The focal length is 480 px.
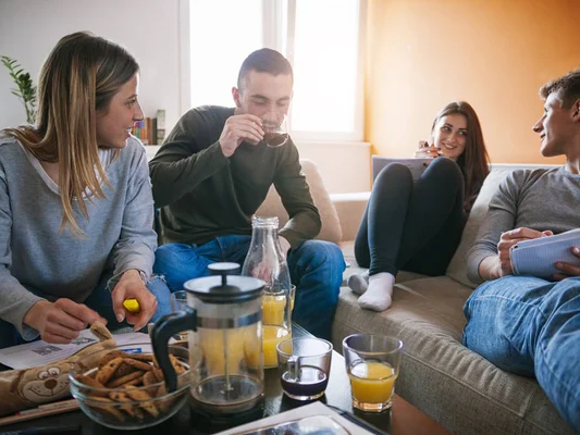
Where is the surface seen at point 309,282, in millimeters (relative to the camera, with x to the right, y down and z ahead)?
(66, 217, 1619)

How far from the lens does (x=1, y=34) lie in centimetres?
338

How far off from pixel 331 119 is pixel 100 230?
11.4 feet

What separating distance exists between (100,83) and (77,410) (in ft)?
2.63

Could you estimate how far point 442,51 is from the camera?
3584 mm

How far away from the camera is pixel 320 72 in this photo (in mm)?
4462

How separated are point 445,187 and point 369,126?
298 centimetres

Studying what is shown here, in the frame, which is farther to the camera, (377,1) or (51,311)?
(377,1)

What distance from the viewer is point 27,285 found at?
128 centimetres

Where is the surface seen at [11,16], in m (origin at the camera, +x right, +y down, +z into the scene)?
(-1.93, -1.39, 3.40)

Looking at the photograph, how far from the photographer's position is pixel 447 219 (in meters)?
1.85

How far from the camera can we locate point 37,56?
3.50 meters

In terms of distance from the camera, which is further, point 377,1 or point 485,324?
point 377,1

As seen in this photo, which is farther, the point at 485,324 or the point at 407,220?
the point at 407,220

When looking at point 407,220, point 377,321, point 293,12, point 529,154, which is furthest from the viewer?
point 293,12

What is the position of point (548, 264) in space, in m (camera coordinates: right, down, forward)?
(0.66, 0.12, 1.21)

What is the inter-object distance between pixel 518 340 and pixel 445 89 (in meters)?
2.89

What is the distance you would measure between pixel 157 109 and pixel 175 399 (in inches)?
139

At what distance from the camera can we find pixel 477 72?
127 inches

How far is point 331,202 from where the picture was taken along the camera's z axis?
242 centimetres

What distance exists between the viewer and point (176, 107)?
13.1 feet

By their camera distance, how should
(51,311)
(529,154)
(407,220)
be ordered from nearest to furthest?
1. (51,311)
2. (407,220)
3. (529,154)

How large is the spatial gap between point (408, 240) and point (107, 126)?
107cm
